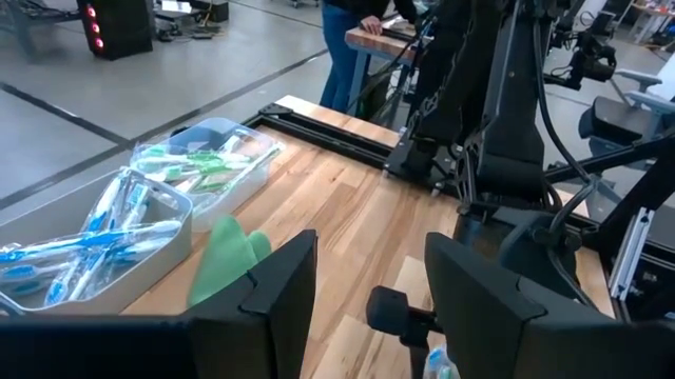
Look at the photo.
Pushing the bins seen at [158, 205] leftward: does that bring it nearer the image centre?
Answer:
no
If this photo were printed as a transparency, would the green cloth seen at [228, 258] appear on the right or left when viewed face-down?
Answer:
right
